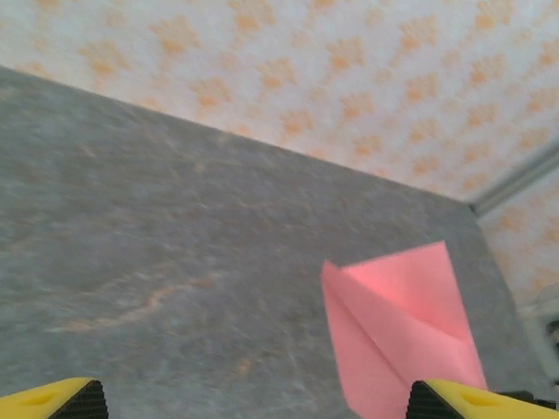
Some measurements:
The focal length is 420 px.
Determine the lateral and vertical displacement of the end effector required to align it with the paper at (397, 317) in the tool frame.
right by 3.3 inches, down by 3.0 inches
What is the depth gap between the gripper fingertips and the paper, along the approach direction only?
5.4 inches
